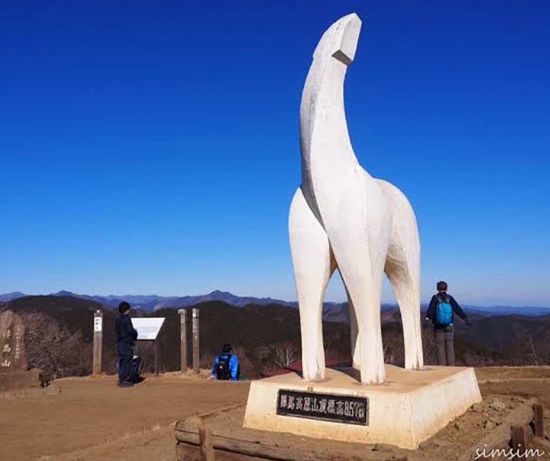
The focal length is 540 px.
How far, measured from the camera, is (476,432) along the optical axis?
4633mm

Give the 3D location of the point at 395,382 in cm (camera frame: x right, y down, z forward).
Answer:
(108, 137, 485)

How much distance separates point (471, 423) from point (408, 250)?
1822 millimetres

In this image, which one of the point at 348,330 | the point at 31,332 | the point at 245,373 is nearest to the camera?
the point at 31,332

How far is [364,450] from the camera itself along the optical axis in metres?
3.93

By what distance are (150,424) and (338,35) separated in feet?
15.7

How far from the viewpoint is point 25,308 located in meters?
25.8

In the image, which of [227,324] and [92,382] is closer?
[92,382]

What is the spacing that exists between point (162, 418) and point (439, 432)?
3502mm

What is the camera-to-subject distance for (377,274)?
16.0 ft

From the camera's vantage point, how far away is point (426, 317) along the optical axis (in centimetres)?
741

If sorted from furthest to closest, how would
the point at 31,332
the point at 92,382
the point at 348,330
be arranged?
the point at 348,330, the point at 31,332, the point at 92,382

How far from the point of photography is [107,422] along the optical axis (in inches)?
255

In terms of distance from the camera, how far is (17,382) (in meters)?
8.83

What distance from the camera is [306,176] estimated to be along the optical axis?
5.14 m

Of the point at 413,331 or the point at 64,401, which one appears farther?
the point at 64,401

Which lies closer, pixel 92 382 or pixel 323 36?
pixel 323 36

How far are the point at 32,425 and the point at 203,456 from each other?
329 cm

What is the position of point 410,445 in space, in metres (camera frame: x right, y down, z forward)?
(1.06, 1.68, 4.19)

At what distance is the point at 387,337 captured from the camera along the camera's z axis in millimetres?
20422

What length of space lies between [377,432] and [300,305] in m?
1.39

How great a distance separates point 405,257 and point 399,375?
1242mm

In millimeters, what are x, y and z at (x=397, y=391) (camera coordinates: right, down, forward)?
(996, 1308, 4371)
